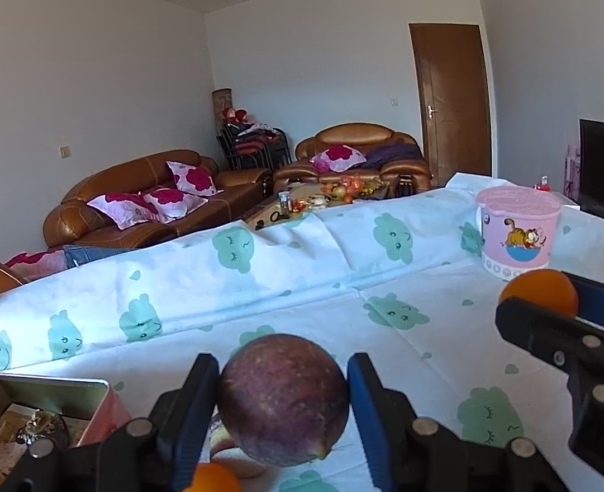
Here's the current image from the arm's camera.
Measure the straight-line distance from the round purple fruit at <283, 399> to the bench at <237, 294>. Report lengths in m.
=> Close to 0.241 m.
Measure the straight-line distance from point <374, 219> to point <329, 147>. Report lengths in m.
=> Close to 3.387 m.
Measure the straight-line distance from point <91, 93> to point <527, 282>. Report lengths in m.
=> Close to 3.187 m.
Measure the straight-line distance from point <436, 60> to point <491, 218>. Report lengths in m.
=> Close to 4.109 m.
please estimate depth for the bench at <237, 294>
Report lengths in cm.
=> Roughly 32.8 cm.
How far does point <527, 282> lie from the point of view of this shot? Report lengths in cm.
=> Around 12.1 cm.
